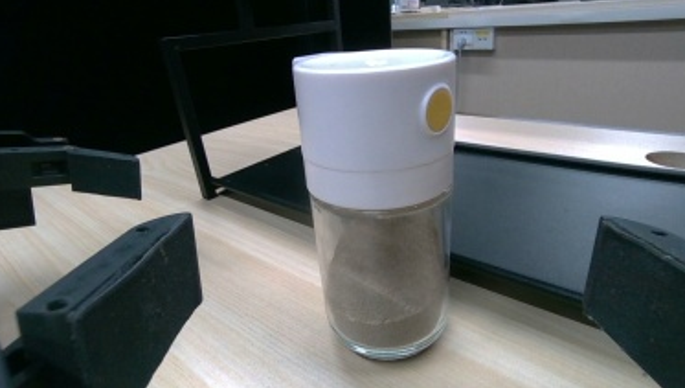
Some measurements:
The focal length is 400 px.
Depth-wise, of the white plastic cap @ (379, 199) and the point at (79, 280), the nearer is the point at (79, 280).
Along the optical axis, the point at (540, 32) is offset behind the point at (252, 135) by 34.9 inches.
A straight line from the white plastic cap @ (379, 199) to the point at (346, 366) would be 3.4 inches long.
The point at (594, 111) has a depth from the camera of 56.0 inches.
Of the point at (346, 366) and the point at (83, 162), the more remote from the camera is the point at (83, 162).
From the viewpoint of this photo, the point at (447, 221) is 6.4 inches away.
